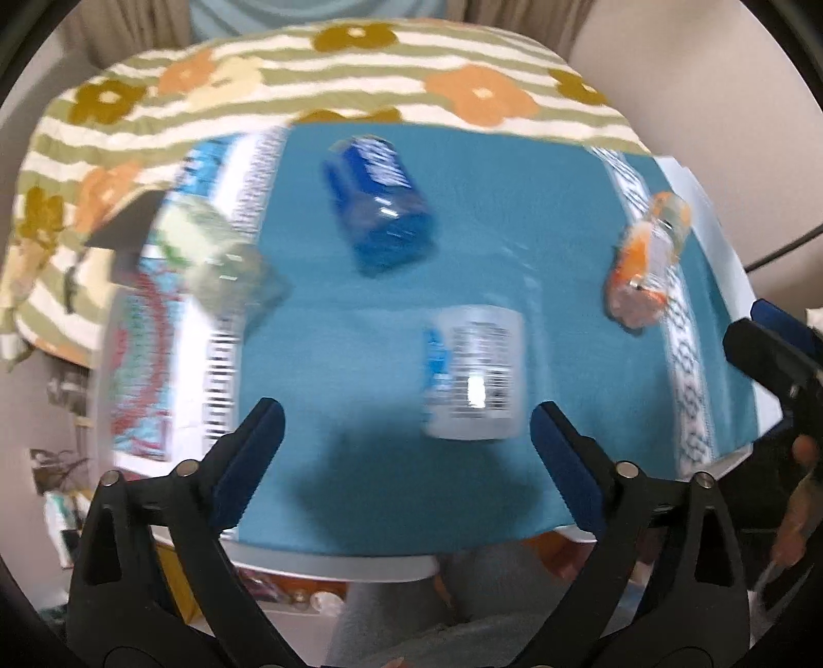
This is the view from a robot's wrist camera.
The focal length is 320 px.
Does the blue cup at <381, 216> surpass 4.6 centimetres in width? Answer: Yes.
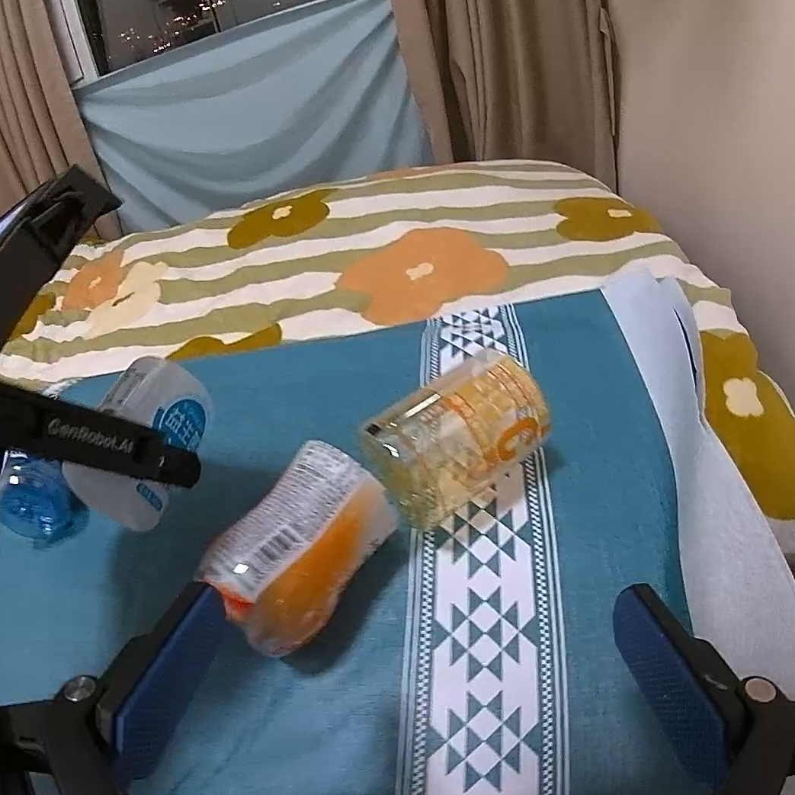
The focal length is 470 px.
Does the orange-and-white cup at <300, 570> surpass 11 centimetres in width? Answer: No.
